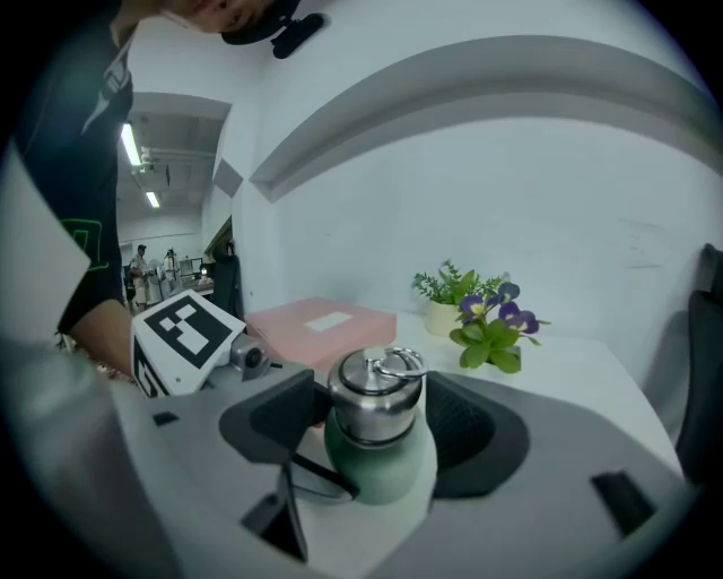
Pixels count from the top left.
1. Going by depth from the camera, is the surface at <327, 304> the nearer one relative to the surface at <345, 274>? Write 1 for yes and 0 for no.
1
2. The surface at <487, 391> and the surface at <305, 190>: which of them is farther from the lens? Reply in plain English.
It's the surface at <305, 190>.
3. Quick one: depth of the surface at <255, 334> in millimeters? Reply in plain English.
Close to 321 millimetres.
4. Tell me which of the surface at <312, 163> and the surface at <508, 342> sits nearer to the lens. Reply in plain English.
It looks like the surface at <508, 342> is nearer.
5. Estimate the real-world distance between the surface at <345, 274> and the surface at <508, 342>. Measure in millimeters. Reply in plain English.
roughly 615 millimetres
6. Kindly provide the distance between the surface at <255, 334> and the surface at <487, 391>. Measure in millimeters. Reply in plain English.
I'd say 396 millimetres.
